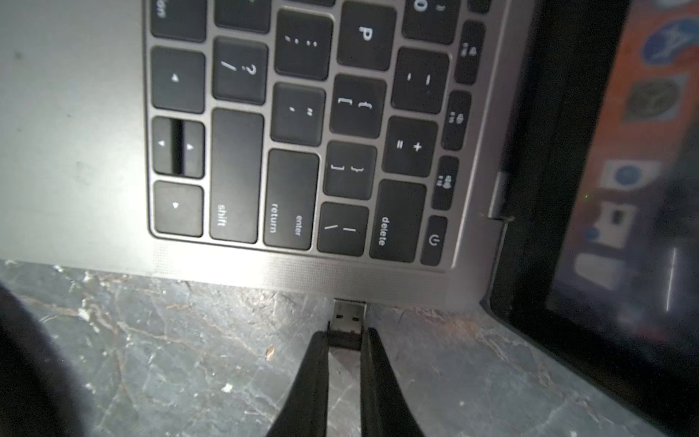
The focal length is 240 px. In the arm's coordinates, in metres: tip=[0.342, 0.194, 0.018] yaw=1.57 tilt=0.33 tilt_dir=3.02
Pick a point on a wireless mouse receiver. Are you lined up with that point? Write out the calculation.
Wireless mouse receiver: at (349, 317)
Where the gripper would land: (345, 349)
Offset right in the image: about 0.001 m
Offset up in the image: about 0.012 m
Image right, in the arm's axes = (cos(yaw), sin(yaw)) = (cos(1.57), sin(1.57)) = (0.001, 1.000)
Image up, in the arm's axes = (-sin(yaw), cos(yaw)) = (-1.000, 0.001)
Move = offset right * image right + offset up * image up = 0.001 * (0.001, 1.000) + 0.012 * (-1.000, 0.001) = (-0.012, 0.001) m
New position = tip + move = (0.342, 0.194) + (-0.012, 0.001) = (0.330, 0.195) m
Length of the move = sqrt((-0.012)^2 + 0.001^2) = 0.012 m
Lined up (within 0.02 m)? 0.012 < 0.02, so yes
